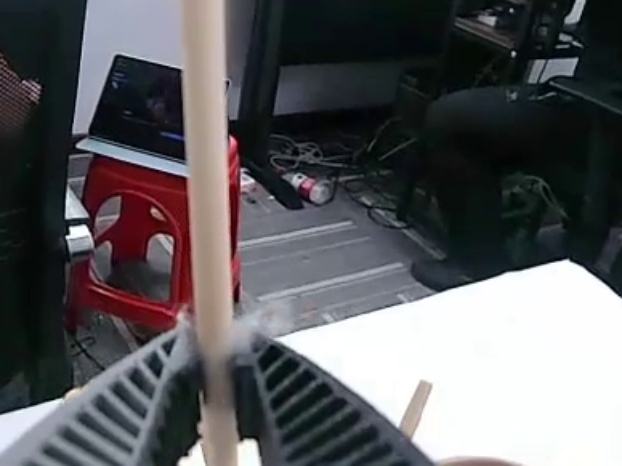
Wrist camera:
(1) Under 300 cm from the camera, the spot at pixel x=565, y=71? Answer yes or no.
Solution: yes
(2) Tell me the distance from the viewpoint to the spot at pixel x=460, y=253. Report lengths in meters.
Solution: 1.916 m
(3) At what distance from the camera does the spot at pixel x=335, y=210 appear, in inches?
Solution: 86.8 in
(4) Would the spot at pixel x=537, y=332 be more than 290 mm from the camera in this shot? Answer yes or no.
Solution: yes
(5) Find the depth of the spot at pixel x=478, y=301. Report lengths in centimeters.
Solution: 62.9 cm
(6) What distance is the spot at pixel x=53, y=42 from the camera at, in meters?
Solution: 0.633 m
